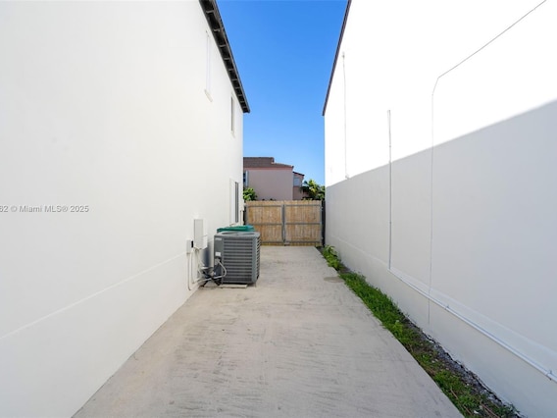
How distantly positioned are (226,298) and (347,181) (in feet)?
14.1

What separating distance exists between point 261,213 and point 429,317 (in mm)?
8665

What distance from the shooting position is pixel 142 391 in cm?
212

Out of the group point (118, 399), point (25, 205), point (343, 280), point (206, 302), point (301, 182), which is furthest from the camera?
point (301, 182)

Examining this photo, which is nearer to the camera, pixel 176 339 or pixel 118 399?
pixel 118 399

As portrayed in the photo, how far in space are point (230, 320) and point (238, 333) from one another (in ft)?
1.33

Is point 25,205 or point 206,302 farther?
point 206,302

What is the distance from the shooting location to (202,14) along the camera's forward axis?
5.39 m

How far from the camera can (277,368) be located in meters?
2.46

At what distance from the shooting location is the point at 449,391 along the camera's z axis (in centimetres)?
216

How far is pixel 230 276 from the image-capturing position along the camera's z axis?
518 cm

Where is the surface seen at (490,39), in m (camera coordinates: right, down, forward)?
(1.65, -1.31, 2.16)

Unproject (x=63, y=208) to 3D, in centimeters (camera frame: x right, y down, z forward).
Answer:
(-144, 0, 183)

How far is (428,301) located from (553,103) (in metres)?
2.20

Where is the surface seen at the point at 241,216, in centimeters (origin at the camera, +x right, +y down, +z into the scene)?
(-137, 28, 1022)

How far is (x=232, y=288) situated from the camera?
16.3 feet

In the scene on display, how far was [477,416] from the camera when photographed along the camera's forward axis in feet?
6.21

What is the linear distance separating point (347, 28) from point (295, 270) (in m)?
6.15

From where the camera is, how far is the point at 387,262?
14.2ft

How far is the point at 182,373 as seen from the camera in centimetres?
237

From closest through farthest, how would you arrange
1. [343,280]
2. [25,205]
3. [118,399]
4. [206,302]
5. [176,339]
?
[25,205] < [118,399] < [176,339] < [206,302] < [343,280]

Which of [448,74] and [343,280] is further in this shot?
[343,280]

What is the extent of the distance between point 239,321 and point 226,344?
0.62 metres
